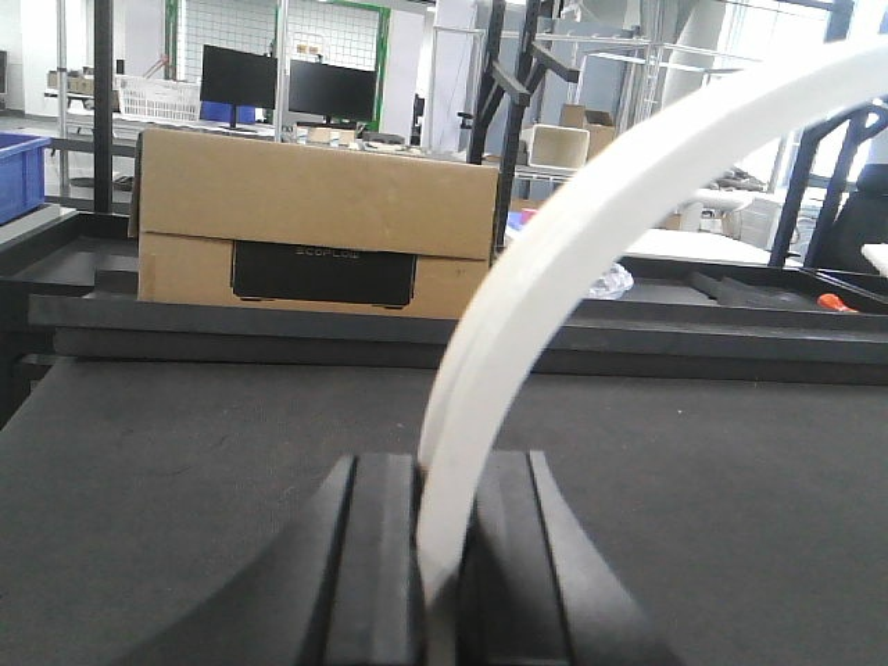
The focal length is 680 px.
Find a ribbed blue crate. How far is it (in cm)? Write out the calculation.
Pixel: (22, 188)
Opposite edges: (24, 135), (24, 212)
Size in the image = 212 - 135 = 77 px
Physical size ≈ 15.5 cm
Distance = focal length · physical size / size in the image = 680 · 15.5 / 77 = 136.9 cm
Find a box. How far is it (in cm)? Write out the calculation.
Pixel: (251, 222)
Opposite edges: (139, 214), (491, 239)
Size in the image = √((491 - 139)² + (239 - 214)²) = 353 px
Physical size ≈ 47.2 cm
Distance = focal length · physical size / size in the image = 680 · 47.2 / 353 = 90.9 cm
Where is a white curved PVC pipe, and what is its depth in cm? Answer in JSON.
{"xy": [655, 165], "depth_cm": 7.8}
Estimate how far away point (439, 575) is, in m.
0.086
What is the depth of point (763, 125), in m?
0.080
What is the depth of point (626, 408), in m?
0.924
